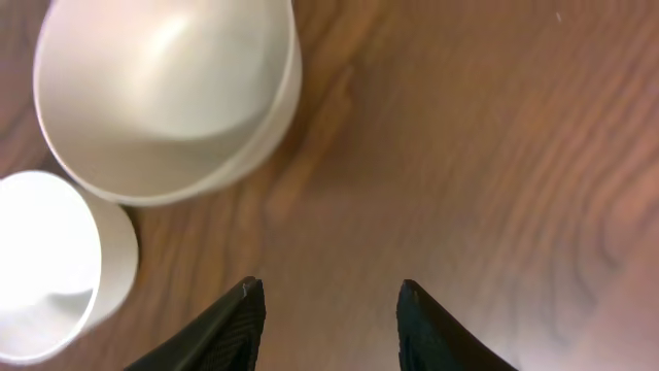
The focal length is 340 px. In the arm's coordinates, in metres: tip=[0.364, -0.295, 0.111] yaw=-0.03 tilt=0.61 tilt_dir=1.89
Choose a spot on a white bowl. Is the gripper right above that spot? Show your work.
White bowl: pixel (51, 269)
Where the gripper would land: (371, 265)
Offset right in the picture ≈ -0.251 m
Offset up in the picture ≈ -0.011 m
Picture right, in the arm's axes = (cos(yaw), sin(yaw)) = (cos(-0.03), sin(-0.03)) = (1.000, -0.030)
Picture up, in the arm's axes = (-sin(yaw), cos(yaw)) = (0.030, 1.000)
Move = offset right × picture right + offset up × picture up = -0.251 × (1.000, -0.030) + (-0.011) × (0.030, 1.000) = (-0.251, -0.003) m
Goal = tip + move = (0.364, -0.295) + (-0.251, -0.003) = (0.113, -0.298) m
Length of the move = √((-0.251)² + (-0.003)²) = 0.251 m
Lined up (within 0.02 m)? 0.251 ≥ 0.02, so no
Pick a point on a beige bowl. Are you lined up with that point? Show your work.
Beige bowl: pixel (165, 93)
Where the gripper would land: (371, 265)
Offset right in the picture ≈ -0.154 m
Offset up in the picture ≈ 0.124 m
Picture right, in the arm's axes = (cos(yaw), sin(yaw)) = (cos(-0.03), sin(-0.03)) = (1.000, -0.030)
Picture up, in the arm's axes = (-sin(yaw), cos(yaw)) = (0.030, 1.000)
Move = offset right × picture right + offset up × picture up = -0.154 × (1.000, -0.030) + 0.124 × (0.030, 1.000) = (-0.150, 0.129) m
Goal = tip + move = (0.364, -0.295) + (-0.150, 0.129) = (0.214, -0.166) m
Length of the move = √((-0.150)² + 0.129²) = 0.198 m
Lined up (within 0.02 m)? 0.198 ≥ 0.02, so no
